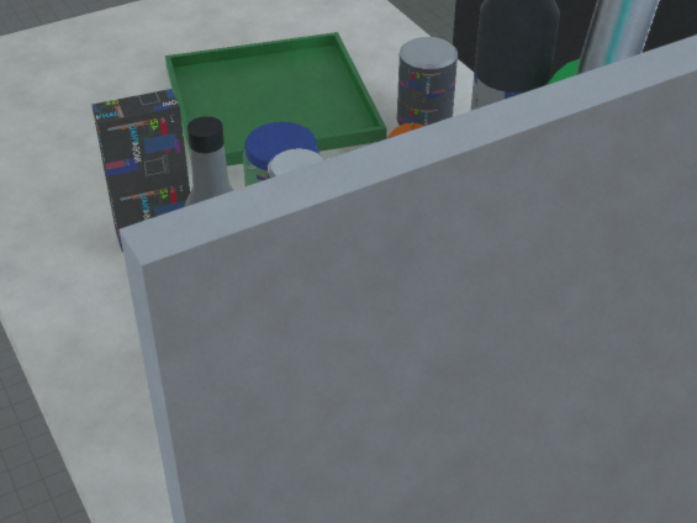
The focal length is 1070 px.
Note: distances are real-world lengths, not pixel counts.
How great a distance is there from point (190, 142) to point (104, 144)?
262 millimetres

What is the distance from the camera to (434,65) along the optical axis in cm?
133.0

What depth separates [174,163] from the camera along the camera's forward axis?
117.9cm

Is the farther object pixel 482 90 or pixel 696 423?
pixel 482 90

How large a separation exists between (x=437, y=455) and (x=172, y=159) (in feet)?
2.44

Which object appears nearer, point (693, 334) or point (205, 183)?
point (693, 334)

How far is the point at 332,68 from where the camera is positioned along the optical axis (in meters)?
1.52

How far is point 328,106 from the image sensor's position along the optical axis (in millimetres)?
1449

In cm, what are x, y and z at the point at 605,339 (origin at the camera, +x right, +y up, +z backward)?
(12.2, -3.7, -51.1)

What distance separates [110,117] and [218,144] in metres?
0.26

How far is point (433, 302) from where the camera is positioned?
16.68 inches

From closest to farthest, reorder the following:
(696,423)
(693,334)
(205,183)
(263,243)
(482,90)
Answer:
(263,243)
(693,334)
(696,423)
(205,183)
(482,90)

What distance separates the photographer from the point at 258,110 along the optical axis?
144.2cm

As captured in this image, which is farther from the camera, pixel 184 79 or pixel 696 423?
pixel 184 79

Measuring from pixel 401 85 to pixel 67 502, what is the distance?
1084mm

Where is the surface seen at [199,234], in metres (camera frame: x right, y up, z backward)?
(-0.048, 0.009, -0.346)

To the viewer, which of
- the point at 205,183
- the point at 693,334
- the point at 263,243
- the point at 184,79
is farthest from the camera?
the point at 184,79

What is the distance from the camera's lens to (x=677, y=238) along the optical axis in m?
0.49

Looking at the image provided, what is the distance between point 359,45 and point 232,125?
268mm

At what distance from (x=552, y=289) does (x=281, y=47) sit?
1.15 meters

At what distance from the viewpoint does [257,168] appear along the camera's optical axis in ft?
4.00

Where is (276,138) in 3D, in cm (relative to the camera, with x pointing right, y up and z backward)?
(-8.3, 14.2, -123.5)

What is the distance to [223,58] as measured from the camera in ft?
5.03
